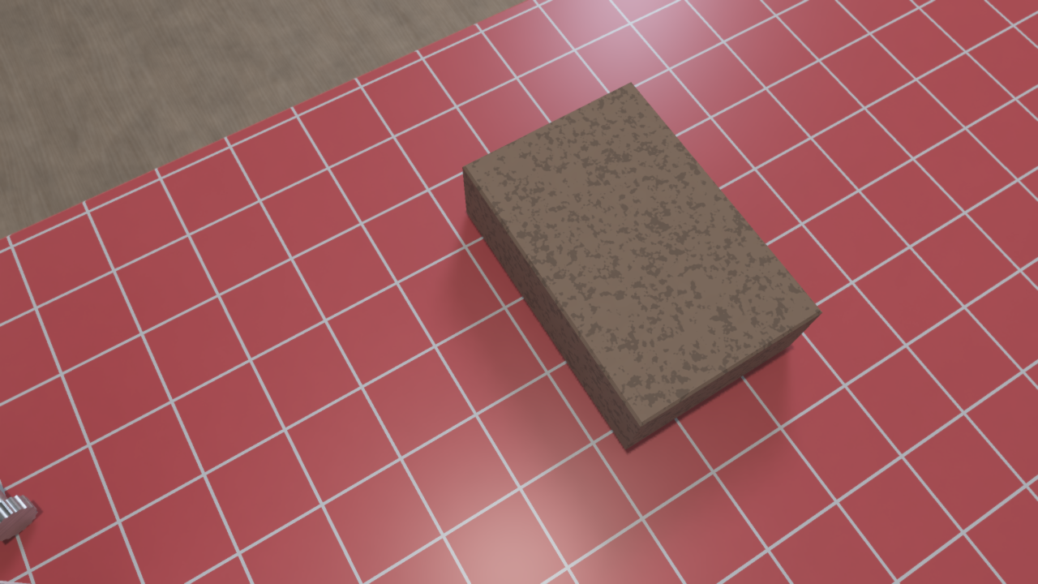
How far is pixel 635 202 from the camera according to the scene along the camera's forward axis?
0.734 ft

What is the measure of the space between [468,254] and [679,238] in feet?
0.226

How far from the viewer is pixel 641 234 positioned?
0.720ft

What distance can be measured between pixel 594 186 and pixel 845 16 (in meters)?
0.141

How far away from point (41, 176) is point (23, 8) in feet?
1.245

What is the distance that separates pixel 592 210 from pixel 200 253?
0.415 ft

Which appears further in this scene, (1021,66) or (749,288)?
(1021,66)

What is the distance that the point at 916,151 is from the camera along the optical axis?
10.52 inches

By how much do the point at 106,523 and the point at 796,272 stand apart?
21.8 cm

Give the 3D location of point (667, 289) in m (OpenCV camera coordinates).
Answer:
(0.041, -0.001, 0.213)

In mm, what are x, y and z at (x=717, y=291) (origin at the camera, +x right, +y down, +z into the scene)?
(55, 0, 213)

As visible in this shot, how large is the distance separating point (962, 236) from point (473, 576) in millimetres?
190

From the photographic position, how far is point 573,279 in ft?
0.700

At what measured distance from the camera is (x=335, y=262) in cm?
24.6

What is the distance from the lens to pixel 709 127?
27.0 centimetres

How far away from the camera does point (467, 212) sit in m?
0.252

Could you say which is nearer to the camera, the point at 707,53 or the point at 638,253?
the point at 638,253

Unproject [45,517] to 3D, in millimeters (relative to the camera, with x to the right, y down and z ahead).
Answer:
(-131, 62, 213)

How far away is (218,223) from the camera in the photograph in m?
0.251

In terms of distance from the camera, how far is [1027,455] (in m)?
0.224
